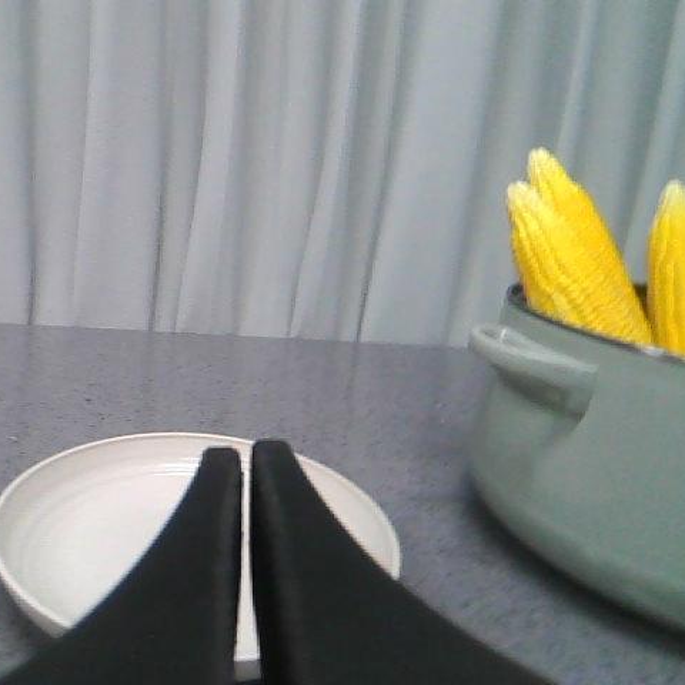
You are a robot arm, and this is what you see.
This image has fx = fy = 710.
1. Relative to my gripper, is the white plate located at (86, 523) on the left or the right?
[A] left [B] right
A
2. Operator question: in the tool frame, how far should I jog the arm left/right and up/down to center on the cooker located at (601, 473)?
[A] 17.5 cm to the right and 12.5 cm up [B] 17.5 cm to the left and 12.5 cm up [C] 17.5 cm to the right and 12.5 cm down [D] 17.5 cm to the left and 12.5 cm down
C
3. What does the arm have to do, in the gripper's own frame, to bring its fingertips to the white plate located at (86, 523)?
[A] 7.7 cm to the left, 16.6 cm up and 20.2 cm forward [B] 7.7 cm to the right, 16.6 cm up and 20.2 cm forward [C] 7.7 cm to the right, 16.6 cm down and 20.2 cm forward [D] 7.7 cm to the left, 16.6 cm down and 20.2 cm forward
D
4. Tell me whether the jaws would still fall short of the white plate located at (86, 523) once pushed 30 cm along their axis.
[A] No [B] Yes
A
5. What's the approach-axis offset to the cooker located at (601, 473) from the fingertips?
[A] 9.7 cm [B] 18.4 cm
B
